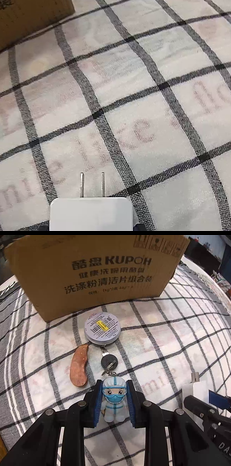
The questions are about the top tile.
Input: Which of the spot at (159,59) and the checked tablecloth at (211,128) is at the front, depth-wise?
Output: the checked tablecloth at (211,128)
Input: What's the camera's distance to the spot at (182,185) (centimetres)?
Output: 12.9 centimetres
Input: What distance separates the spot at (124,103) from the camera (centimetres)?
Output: 15.7 centimetres
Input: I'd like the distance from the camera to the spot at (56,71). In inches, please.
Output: 7.0 inches
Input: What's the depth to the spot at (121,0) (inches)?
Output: 8.3 inches
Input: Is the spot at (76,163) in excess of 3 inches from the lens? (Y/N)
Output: Y
